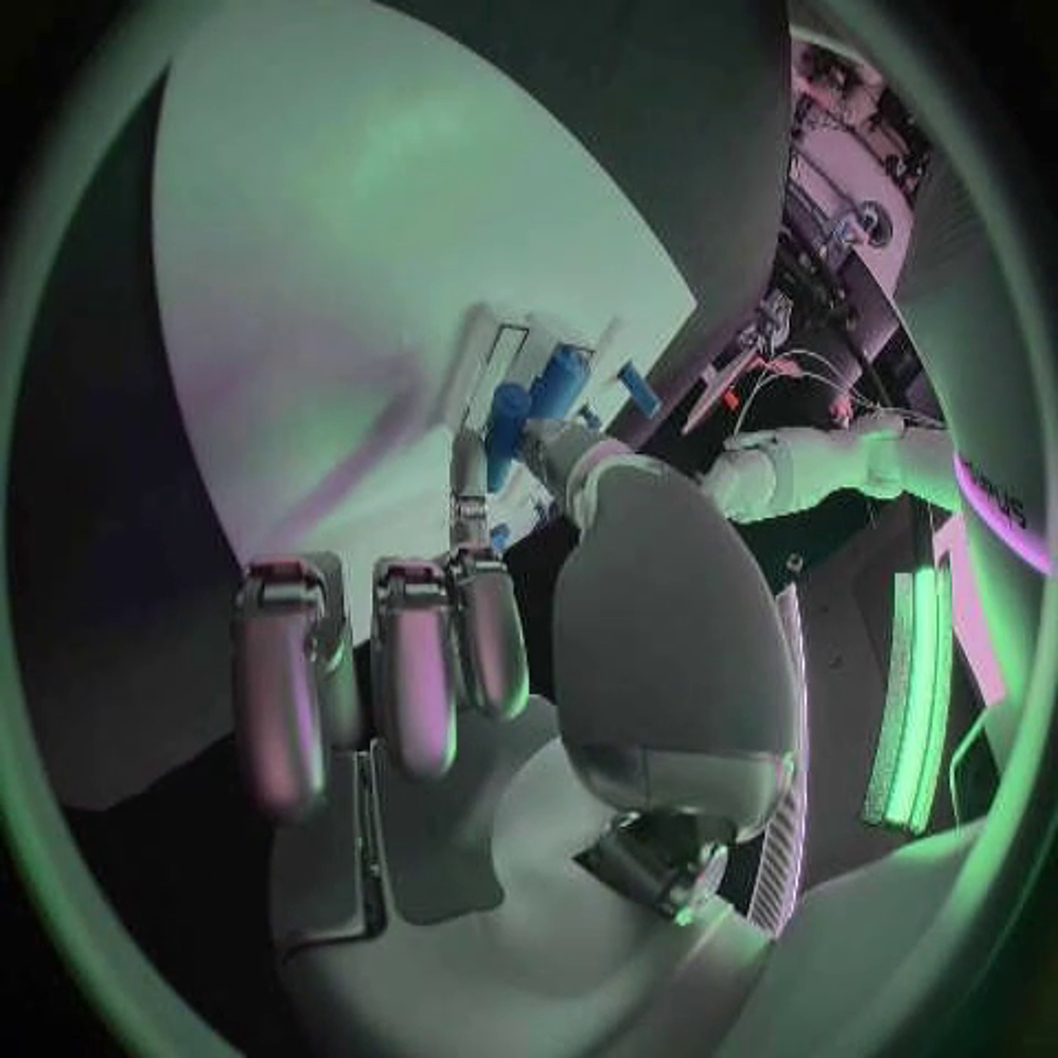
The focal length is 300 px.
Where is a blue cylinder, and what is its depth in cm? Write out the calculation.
Location: (560, 384)
Endpoints: (541, 375), (577, 396)
Apparent span = √((577 - 541)² + (396 - 375)²) = 42 px
Real span ≈ 2.1 cm
Depth = focal length × real span / apparent span = 300 × 2.1 / 42 = 15.0 cm
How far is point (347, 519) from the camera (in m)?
0.149
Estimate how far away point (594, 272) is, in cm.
13.6
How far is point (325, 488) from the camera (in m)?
0.123
